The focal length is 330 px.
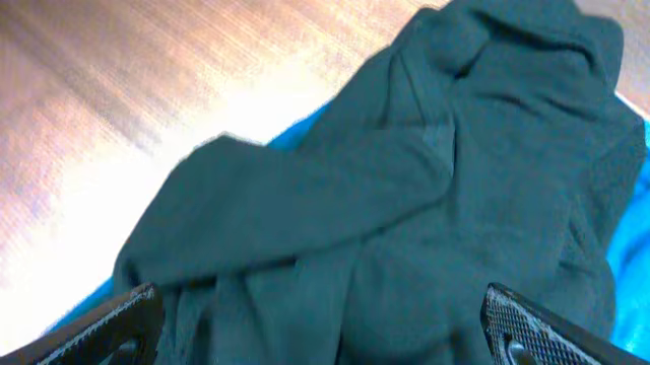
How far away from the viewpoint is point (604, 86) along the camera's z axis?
20.9cm

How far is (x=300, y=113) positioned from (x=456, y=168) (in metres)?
0.101

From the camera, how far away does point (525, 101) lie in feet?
0.676

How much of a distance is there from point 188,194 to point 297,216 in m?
0.056

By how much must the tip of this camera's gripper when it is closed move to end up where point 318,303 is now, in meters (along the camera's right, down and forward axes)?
(-0.002, 0.022, 0.055)

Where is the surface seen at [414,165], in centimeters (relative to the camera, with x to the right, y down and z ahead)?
(4.7, -0.9, 17.3)

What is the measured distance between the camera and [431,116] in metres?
0.190

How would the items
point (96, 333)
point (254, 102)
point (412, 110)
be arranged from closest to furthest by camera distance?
point (96, 333) < point (412, 110) < point (254, 102)

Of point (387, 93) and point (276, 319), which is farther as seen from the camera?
point (387, 93)

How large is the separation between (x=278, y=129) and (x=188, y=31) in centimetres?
9.5

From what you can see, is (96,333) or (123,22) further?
(123,22)

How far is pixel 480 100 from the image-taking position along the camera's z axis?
0.210 meters

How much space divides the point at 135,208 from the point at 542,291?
0.723ft

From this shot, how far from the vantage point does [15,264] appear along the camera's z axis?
0.543ft

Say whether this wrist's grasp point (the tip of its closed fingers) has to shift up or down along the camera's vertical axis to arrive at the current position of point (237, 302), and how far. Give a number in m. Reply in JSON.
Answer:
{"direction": "down", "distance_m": 0.022}

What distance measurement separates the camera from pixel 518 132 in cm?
20.3

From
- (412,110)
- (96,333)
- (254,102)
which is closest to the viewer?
(96,333)

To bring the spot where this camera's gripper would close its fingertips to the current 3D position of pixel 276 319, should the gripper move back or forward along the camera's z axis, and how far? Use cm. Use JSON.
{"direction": "forward", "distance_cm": 5.2}

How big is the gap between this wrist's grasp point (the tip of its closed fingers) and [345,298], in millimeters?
64

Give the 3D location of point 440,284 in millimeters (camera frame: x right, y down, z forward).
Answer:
(55, 48, 156)

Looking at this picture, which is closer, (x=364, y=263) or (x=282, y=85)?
(x=364, y=263)

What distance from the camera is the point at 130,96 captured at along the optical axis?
0.662ft

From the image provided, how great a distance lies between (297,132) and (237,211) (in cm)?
6.3

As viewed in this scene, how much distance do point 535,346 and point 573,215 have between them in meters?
0.149

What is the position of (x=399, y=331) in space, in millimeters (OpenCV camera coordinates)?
(34, 67, 148)

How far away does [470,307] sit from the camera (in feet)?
0.501

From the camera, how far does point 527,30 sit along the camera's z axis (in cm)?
21.0
